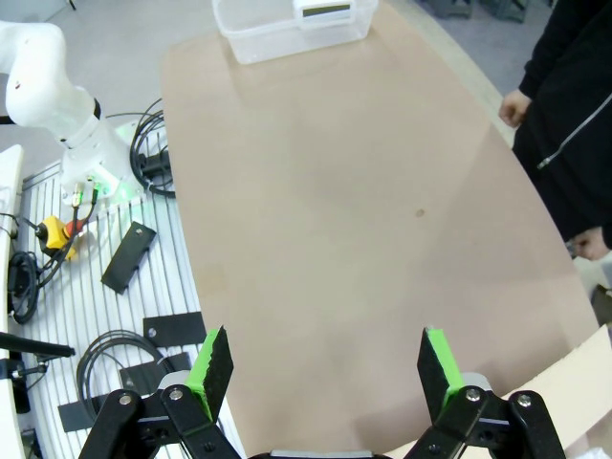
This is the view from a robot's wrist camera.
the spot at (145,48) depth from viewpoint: 2007 mm
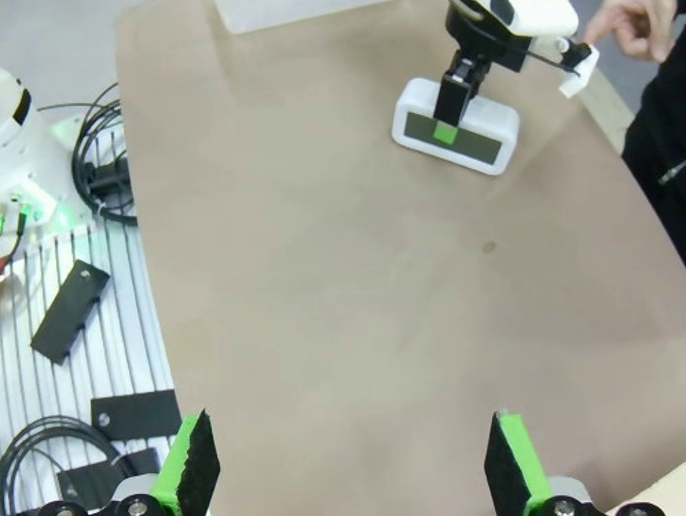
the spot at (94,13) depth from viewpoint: 2022 mm
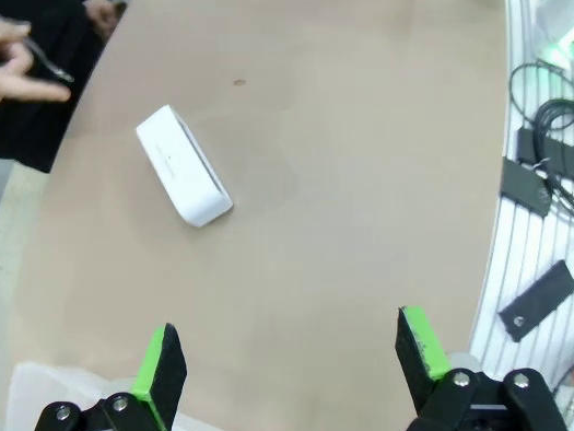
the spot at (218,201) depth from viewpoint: 417 mm
